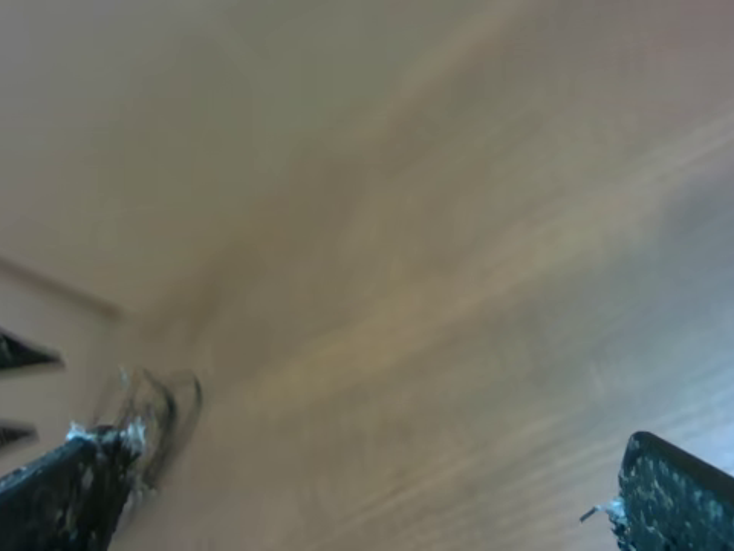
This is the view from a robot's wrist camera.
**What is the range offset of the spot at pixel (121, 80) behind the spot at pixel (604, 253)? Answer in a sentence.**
The spot at pixel (121, 80) is more remote from the camera than the spot at pixel (604, 253) by 35.9 centimeters.

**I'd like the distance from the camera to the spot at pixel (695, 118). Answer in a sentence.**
The distance from the camera to the spot at pixel (695, 118) is 34.3 centimeters.

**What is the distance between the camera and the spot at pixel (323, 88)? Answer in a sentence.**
The camera sees the spot at pixel (323, 88) at a depth of 71.7 centimeters.

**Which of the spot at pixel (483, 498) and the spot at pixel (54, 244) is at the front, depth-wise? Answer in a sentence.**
Out of the spot at pixel (483, 498) and the spot at pixel (54, 244), closest to the camera is the spot at pixel (483, 498).

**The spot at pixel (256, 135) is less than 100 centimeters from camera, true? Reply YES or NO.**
YES.

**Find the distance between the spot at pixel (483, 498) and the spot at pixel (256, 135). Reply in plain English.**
Straight-line distance, the spot at pixel (483, 498) to the spot at pixel (256, 135): 63.1 centimeters.

